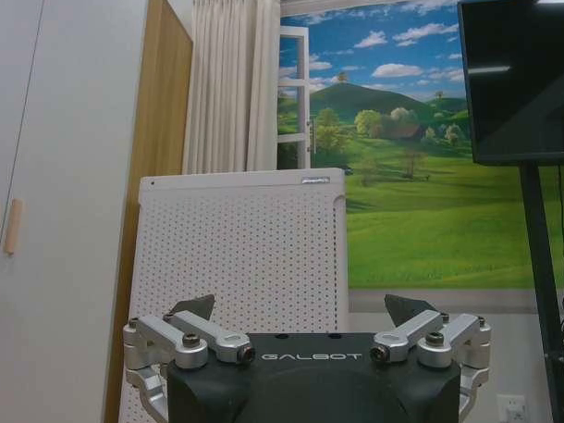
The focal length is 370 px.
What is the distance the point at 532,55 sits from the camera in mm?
1128

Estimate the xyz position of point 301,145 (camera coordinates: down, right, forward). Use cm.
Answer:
(-26.7, 8.0, 148.8)

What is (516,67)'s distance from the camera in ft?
3.699

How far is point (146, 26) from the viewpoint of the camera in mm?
1164

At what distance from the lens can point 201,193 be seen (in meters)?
0.947

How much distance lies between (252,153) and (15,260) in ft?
2.652

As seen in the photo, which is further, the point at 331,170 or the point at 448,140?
the point at 448,140

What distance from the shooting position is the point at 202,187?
3.119 ft

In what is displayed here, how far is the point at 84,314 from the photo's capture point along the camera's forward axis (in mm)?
954

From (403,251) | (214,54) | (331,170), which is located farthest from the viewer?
(214,54)

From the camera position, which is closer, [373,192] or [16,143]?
[16,143]

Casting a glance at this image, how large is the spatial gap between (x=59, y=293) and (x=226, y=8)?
1282 millimetres

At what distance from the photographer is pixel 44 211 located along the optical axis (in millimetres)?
1051

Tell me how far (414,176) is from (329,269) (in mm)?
711

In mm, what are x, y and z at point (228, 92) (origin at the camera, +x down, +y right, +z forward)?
(-473, -211, 1449)

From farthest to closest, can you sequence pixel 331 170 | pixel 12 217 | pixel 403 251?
pixel 403 251 > pixel 12 217 > pixel 331 170

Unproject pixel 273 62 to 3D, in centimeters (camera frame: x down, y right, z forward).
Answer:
(-60.7, -3.6, 149.1)

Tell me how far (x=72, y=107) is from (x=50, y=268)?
0.494m

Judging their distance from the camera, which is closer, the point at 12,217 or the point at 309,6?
the point at 12,217

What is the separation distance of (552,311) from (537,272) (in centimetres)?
11.8

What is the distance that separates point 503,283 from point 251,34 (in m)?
1.360

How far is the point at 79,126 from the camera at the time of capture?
3.618ft

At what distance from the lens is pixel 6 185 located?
3.597ft
